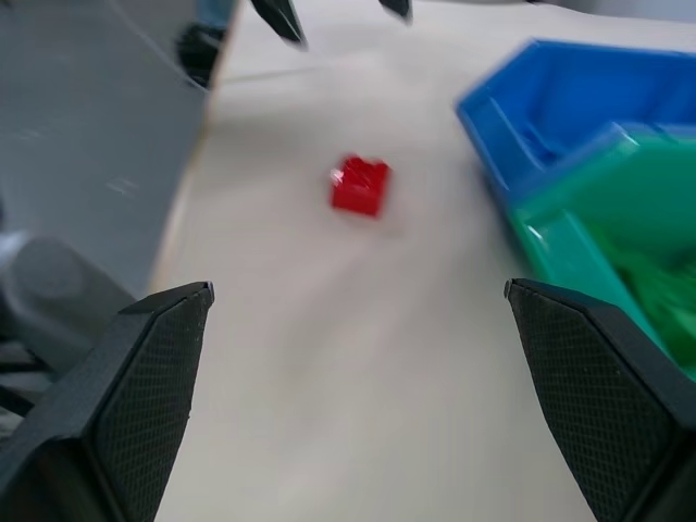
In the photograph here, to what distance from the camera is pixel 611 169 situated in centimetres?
20.4

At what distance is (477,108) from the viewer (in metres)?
0.300

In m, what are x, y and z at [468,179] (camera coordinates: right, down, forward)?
(0.092, -0.059, 0.313)

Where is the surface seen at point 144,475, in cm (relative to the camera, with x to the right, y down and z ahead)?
(-3.0, 3.3, 6.5)

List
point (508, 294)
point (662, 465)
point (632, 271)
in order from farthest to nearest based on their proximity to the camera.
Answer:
point (632, 271) → point (508, 294) → point (662, 465)

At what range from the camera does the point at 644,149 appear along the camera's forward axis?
19.8cm

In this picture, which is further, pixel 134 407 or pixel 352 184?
pixel 352 184

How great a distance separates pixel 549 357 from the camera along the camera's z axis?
8.3 centimetres

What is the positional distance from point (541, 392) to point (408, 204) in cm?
21.4

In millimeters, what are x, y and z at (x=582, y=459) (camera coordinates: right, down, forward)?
(40, 34, 71)

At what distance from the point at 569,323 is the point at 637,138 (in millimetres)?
168

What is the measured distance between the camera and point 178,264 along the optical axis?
236 mm

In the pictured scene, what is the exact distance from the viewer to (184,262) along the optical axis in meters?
0.238

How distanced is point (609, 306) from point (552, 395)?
0.020 m

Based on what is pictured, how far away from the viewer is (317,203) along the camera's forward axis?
286 mm

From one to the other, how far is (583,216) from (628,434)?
0.193 metres

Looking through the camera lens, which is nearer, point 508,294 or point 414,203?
point 508,294

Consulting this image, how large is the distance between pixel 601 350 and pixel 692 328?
0.569 feet

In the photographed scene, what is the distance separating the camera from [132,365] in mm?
63

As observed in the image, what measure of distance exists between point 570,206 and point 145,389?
0.219 m

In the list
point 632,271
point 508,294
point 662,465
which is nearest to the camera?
point 662,465

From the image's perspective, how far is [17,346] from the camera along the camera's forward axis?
0.339 metres

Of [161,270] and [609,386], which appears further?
[161,270]
